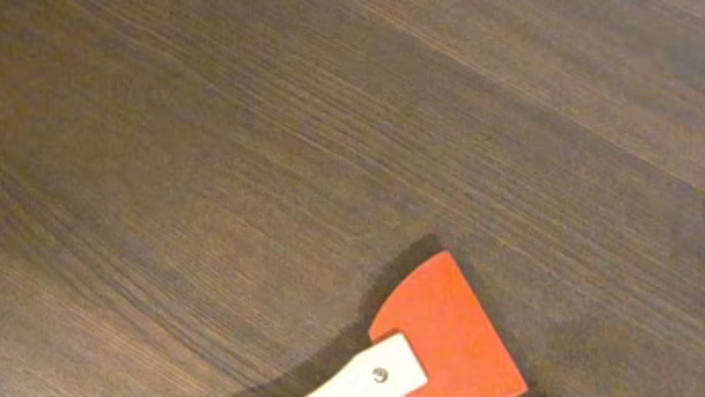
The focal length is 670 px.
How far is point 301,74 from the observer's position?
477 millimetres

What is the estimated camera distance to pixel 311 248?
0.443 metres

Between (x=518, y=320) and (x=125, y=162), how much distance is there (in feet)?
0.923

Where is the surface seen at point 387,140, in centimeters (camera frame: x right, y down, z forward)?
(2.2, -4.0, 47.1)

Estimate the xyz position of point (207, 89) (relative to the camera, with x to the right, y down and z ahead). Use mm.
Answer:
(-103, -77, 464)

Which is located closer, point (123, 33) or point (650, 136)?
point (123, 33)

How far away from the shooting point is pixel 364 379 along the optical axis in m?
0.412

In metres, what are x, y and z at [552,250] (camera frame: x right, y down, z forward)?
(0.129, 0.035, 0.465)

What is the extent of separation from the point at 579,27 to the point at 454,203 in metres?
0.163

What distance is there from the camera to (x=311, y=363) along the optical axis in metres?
0.423

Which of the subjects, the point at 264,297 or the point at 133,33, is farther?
the point at 133,33

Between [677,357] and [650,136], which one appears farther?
[650,136]

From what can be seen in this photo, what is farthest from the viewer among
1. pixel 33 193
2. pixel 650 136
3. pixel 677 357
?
pixel 650 136

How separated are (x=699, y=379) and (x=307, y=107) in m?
0.307

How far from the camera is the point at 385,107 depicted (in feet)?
1.568

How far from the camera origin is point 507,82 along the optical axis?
19.48 inches

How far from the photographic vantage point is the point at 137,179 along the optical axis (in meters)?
0.440

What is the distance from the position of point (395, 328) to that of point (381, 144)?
127 millimetres

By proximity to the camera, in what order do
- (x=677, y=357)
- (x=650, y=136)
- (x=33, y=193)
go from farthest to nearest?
(x=650, y=136)
(x=677, y=357)
(x=33, y=193)

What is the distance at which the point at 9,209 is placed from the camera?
42.2 centimetres

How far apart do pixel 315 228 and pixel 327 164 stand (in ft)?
0.149

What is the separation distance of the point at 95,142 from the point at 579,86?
34.1 centimetres

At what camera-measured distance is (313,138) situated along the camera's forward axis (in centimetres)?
46.5
